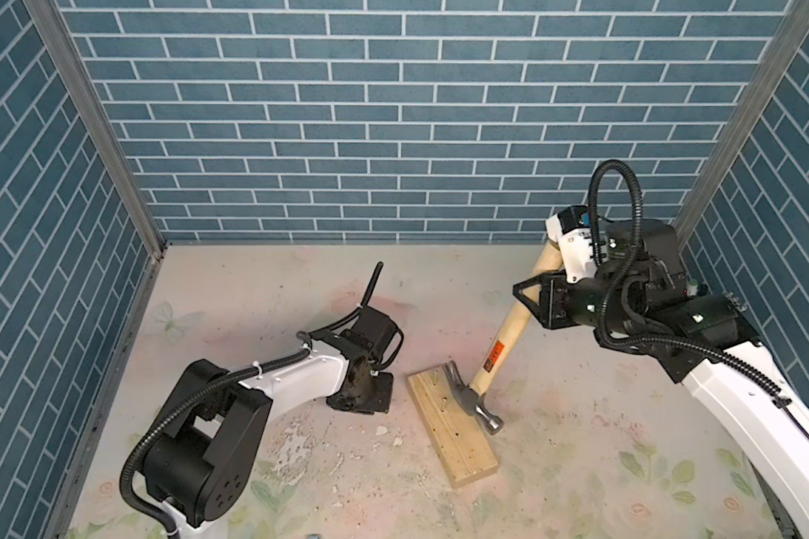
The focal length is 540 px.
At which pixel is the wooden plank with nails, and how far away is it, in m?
(461, 439), 0.898 m
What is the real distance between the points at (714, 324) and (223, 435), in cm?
46.7
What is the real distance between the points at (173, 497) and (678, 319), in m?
0.498
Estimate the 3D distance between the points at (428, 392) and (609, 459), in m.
0.324
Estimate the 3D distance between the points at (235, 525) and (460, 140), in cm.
78.8
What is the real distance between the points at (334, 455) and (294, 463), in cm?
6.7
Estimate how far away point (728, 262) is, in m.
1.091
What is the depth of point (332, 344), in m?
0.698
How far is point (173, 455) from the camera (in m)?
0.510
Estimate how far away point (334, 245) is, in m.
1.265
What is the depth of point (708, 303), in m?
0.526
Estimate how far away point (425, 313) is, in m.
1.125
